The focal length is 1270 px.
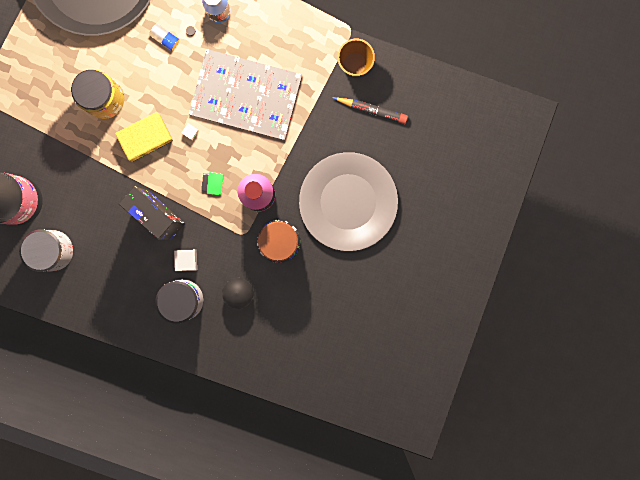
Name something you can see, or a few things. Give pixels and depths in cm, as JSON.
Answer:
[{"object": "plate", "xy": [348, 201], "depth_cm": 230.8}, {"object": "bottle", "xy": [256, 192], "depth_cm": 213.1}]

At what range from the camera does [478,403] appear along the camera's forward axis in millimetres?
2996

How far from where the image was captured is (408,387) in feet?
7.578

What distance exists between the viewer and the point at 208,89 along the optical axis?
7.552 ft

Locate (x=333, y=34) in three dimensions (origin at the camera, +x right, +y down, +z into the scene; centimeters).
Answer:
(2.5, -37.4, 231.3)

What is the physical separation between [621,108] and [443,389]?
1.028 meters

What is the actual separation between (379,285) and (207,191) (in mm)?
356

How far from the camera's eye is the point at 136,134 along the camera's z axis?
227.2cm

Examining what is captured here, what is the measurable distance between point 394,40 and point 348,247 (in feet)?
2.849

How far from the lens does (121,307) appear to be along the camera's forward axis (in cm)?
231.1

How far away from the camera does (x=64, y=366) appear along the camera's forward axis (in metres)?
2.371

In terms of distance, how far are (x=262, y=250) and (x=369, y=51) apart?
0.402 metres

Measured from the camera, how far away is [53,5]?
7.561 feet

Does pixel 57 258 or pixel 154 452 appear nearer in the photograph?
pixel 154 452

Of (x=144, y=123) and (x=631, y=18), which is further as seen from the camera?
(x=631, y=18)

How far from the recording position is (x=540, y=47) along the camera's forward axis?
118.24 inches

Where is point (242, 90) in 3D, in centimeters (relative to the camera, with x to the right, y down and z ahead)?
(-14.0, -27.1, 230.2)
